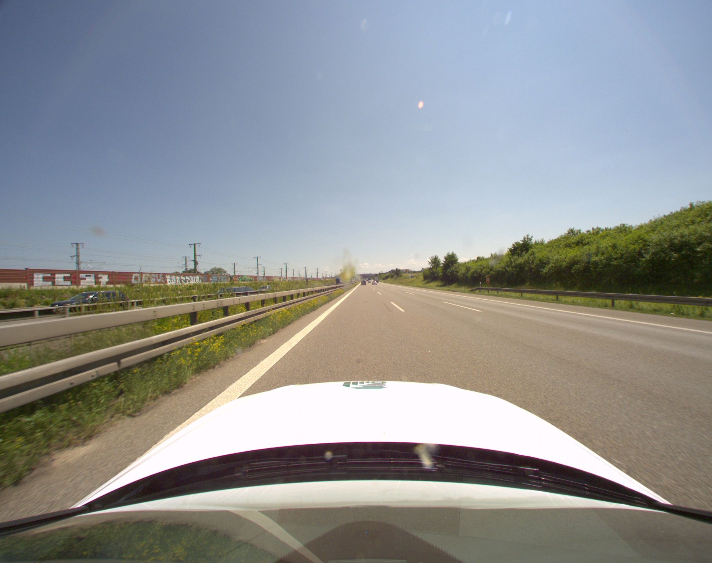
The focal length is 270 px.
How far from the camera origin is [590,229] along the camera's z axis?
34.8 m

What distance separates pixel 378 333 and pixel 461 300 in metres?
13.5

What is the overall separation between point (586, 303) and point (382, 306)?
37.9ft

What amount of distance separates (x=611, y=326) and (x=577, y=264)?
22.4 metres

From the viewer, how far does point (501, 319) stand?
10107mm

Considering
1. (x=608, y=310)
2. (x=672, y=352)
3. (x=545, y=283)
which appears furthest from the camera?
(x=545, y=283)

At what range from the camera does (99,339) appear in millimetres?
5003

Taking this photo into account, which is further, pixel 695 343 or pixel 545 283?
pixel 545 283

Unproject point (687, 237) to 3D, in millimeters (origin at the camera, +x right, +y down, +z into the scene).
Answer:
(21890, -2782, 17848)

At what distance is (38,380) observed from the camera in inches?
102

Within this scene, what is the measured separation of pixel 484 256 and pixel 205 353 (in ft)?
205

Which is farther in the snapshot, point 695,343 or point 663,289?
point 663,289

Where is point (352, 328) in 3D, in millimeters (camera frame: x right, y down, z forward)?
(-273, 1548, 8519)

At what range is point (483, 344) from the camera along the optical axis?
6267mm

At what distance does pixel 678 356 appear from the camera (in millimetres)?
5055

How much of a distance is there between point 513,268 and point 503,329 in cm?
3443

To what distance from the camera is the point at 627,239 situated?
73.7 feet

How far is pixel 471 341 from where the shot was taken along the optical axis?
21.6ft

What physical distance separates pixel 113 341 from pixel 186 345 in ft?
3.26

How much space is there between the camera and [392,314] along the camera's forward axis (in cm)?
1204

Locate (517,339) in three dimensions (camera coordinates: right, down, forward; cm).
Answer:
(399, 149, 679)

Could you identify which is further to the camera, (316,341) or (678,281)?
(678,281)

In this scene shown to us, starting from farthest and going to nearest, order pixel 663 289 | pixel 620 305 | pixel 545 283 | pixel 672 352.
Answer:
1. pixel 545 283
2. pixel 663 289
3. pixel 620 305
4. pixel 672 352
